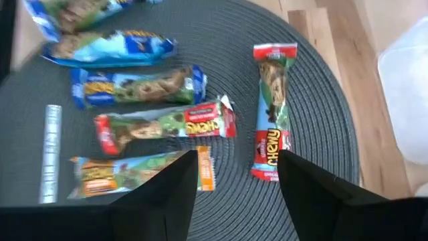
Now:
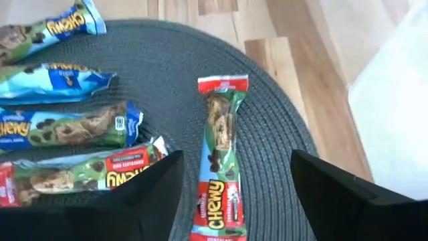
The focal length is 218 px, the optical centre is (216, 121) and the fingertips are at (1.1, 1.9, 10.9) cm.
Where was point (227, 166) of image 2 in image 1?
[282, 118]
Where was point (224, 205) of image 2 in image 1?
[280, 148]
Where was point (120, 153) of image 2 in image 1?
[194, 107]
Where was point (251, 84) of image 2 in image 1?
[296, 50]
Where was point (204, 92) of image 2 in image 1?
[259, 57]
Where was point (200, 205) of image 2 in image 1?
[260, 148]
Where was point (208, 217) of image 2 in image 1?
[267, 157]
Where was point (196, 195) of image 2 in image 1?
[256, 141]
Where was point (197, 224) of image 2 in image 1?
[258, 162]
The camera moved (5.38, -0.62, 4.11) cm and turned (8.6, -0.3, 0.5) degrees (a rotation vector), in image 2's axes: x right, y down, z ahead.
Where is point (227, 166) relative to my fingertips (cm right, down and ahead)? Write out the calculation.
In image 1: (282, 118)
Lens distortion: small
With the camera's turn undone = (282, 118) rotated by (-8.6, 0.3, -0.5) degrees = (284, 150)
Parallax in x = 284 - 227 = 57 px
Pixels from centre = 284 - 216 = 68 px
Depth = (focal length * move right - pixels from centre * move ahead) / parallax = (218 * 5.38 - 68 * 4.11) / 57 = (1172.84 - 279.48) / 57 = 893.36 / 57 = 15.7 cm
Right of the camera = (x - centre x) * depth / focal length = (227 - 216) * 15.7 / 218 = 0.8 cm
Down from the camera = (y - centre y) * depth / focal length = (166 - 121) * 15.7 / 218 = 3.2 cm
Offset = (right, down, depth) - fingertips = (0.8, 3.2, 15.7) - (1.1, 1.9, 10.9) = (-0.3, 1.3, 4.8) cm
Between the fingers? no
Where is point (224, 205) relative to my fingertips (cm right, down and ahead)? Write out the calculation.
In image 1: (280, 148)
Lens distortion: small
With the camera's turn undone = (280, 148) rotated by (-8.6, 0.3, -0.5) degrees = (284, 182)
Parallax in x = 284 - 224 = 60 px
Pixels from centre = 284 - 216 = 68 px
Depth = (focal length * move right - pixels from centre * move ahead) / parallax = (218 * 5.38 - 68 * 4.11) / 60 = (1172.84 - 279.48) / 60 = 893.36 / 60 = 14.9 cm
Right of the camera = (x - centre x) * depth / focal length = (224 - 216) * 14.9 / 218 = 0.5 cm
Down from the camera = (y - centre y) * depth / focal length = (205 - 121) * 14.9 / 218 = 5.7 cm
Offset = (right, down, depth) - fingertips = (0.5, 5.7, 14.9) - (1.1, 1.9, 10.9) = (-0.6, 3.8, 4.0) cm
Between the fingers? no
